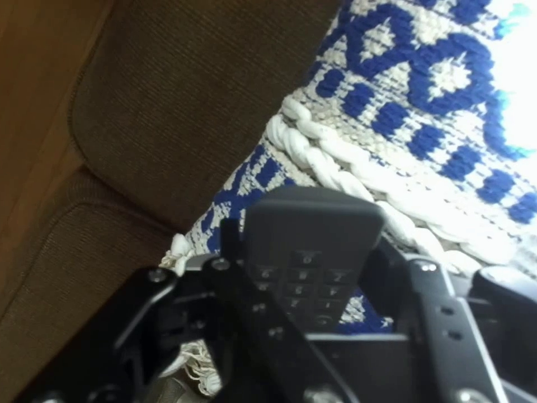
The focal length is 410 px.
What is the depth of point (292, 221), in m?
0.133
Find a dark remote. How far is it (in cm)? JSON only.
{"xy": [314, 227], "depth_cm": 13.3}
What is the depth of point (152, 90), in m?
0.358
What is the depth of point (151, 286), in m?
0.113
